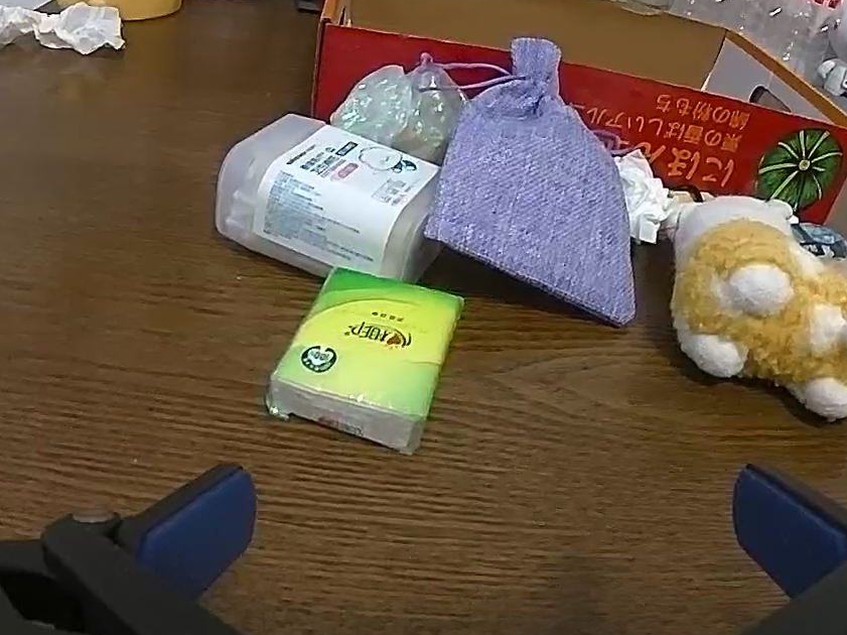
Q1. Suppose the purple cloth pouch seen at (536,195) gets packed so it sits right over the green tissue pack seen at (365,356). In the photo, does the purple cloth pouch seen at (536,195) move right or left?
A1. left

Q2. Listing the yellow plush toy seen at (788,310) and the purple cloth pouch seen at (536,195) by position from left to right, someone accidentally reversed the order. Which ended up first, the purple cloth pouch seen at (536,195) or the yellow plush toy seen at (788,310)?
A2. the yellow plush toy

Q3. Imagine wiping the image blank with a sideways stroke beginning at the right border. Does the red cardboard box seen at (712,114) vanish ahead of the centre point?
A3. yes

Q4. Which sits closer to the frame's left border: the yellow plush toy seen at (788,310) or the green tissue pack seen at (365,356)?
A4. the green tissue pack

